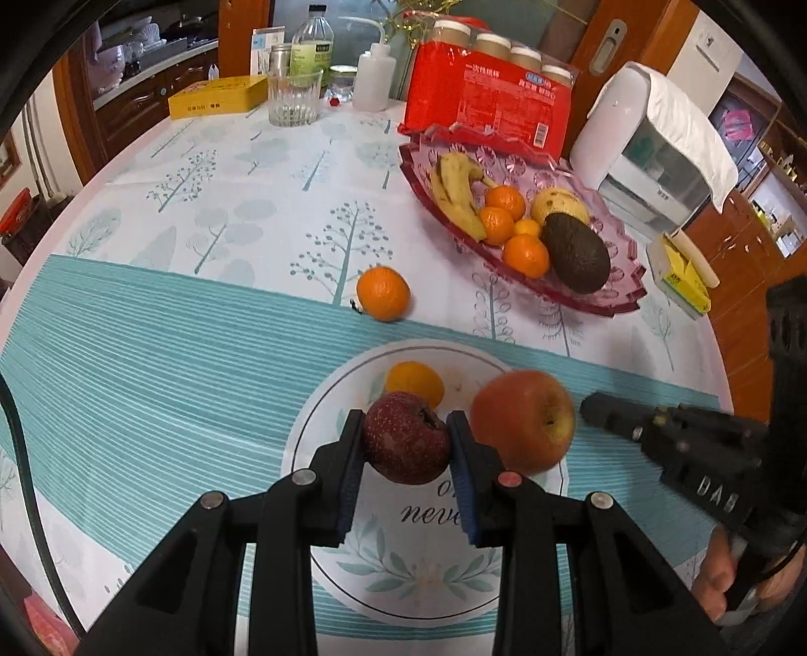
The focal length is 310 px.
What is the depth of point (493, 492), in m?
0.074
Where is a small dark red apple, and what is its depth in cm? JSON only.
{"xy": [407, 442], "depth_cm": 9.8}
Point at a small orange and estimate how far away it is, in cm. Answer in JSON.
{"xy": [382, 292], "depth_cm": 20.2}
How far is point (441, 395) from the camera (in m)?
0.194
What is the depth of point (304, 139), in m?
0.341
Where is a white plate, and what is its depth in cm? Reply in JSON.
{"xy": [407, 565], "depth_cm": 15.5}
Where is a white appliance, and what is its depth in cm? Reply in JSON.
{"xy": [620, 156], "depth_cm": 33.2}
